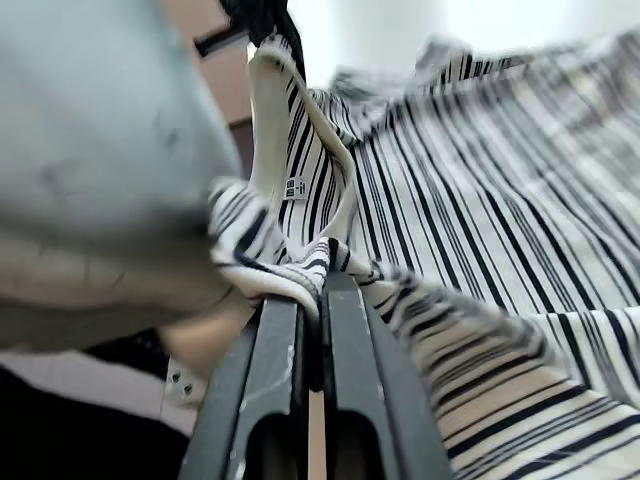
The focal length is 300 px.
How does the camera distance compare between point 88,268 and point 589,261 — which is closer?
point 88,268

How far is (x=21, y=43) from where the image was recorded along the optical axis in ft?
0.28

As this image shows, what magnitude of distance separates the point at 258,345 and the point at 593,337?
158mm

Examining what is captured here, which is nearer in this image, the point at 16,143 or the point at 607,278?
the point at 16,143

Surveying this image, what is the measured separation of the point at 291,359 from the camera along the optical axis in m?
0.06

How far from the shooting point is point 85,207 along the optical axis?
0.10 meters

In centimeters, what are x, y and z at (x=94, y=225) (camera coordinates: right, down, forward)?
(-7.7, -1.1, 10.4)

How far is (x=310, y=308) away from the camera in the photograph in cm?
7.4

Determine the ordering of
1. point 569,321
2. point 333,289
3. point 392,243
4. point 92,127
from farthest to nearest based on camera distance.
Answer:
point 392,243
point 569,321
point 92,127
point 333,289

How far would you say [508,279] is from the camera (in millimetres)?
178

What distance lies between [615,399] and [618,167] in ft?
0.54

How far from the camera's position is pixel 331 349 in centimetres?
6.3

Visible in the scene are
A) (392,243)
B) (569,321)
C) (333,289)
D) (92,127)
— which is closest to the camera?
(333,289)

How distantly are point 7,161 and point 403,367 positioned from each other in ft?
0.40

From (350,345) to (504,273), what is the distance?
157 mm

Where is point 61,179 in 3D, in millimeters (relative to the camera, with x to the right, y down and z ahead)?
(-82, -25, 97)

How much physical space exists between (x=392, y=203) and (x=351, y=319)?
17.7cm

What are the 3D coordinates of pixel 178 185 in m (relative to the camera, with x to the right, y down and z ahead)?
(-0.058, -0.030, 0.126)

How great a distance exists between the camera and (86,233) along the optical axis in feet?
0.34

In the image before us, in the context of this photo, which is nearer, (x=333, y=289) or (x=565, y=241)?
(x=333, y=289)

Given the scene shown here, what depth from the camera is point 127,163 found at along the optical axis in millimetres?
111

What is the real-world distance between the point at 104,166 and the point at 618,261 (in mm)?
258

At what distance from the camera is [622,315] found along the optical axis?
141mm
